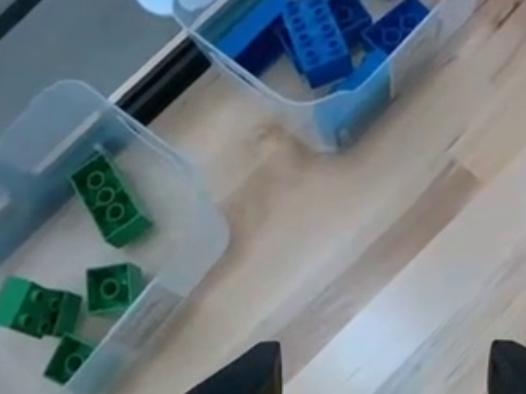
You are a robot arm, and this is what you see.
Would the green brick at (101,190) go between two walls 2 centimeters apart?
Nope.

